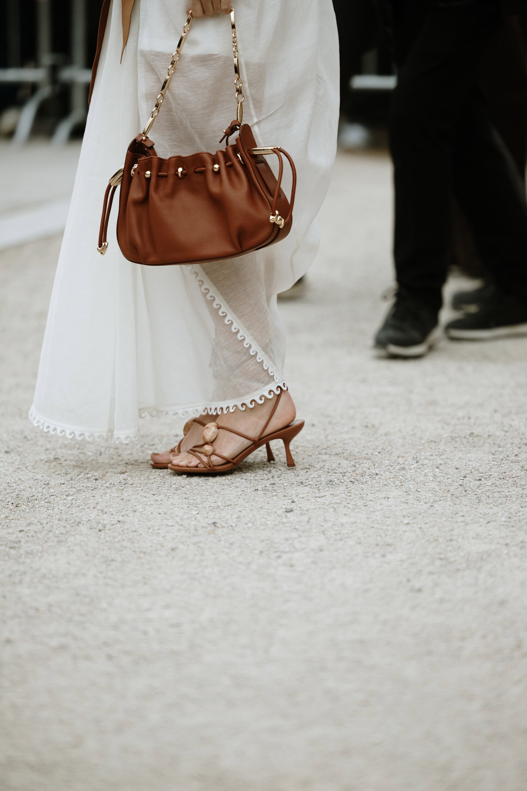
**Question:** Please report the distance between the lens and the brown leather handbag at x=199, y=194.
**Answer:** Around 185.4 cm.

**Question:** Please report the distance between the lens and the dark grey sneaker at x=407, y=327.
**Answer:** Around 284.0 cm.

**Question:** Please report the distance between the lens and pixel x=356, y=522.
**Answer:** Around 183.3 cm.

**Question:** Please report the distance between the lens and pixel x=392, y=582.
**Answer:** Around 166.7 cm.

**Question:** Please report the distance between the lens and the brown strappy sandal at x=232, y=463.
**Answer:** Around 200.6 cm.

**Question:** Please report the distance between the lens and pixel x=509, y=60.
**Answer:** Around 319.6 cm.

